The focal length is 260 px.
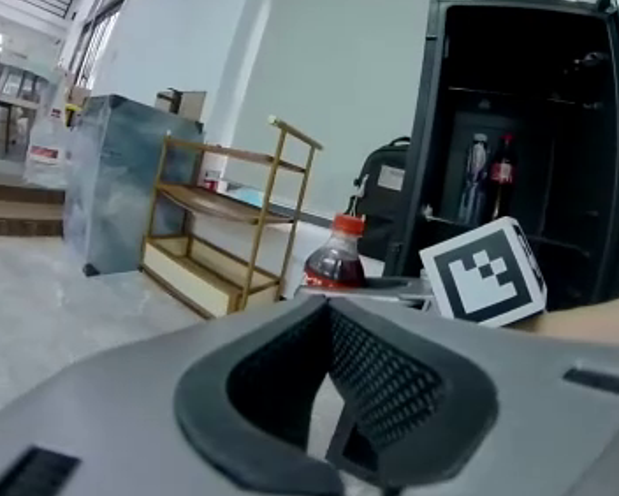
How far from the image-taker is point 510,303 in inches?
5.83

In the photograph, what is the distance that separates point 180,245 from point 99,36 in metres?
4.80

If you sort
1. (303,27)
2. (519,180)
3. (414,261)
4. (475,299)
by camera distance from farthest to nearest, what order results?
(303,27) → (519,180) → (414,261) → (475,299)

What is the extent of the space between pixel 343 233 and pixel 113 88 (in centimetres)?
295.1

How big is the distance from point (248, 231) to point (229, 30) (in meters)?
1.20

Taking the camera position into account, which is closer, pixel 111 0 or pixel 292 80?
pixel 292 80

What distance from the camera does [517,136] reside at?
0.55 meters

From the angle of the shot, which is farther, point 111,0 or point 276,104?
point 111,0

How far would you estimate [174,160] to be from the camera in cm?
122.8

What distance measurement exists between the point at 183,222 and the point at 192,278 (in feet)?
1.67

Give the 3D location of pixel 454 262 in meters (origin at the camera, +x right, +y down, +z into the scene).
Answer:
(0.098, 0.014, 0.171)

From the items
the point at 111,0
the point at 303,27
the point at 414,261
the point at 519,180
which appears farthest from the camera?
the point at 111,0

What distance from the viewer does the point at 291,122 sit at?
129.6cm

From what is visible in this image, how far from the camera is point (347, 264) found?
26.1cm

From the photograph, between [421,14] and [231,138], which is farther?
[231,138]

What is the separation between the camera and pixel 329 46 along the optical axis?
1131 millimetres

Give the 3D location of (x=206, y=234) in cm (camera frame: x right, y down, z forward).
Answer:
(-56.0, -5.6, 142.8)

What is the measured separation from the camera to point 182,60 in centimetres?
141.1

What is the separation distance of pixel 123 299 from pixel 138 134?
71.7 cm

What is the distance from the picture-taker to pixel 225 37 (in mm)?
1215

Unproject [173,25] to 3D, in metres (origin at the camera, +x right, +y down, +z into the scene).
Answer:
(-1.114, -1.633, 1.458)

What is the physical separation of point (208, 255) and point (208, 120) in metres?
0.74

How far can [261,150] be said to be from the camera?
140.4 cm
